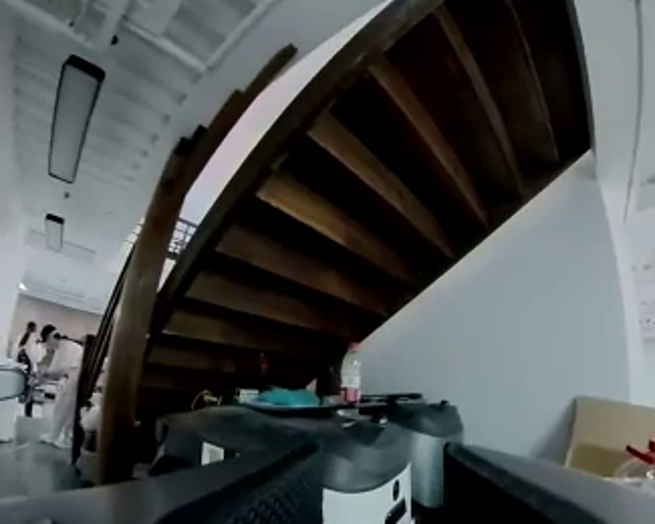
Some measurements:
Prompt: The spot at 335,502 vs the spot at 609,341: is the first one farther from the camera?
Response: no

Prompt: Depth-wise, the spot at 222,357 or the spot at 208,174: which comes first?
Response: the spot at 208,174

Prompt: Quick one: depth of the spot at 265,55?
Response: 1.143 m

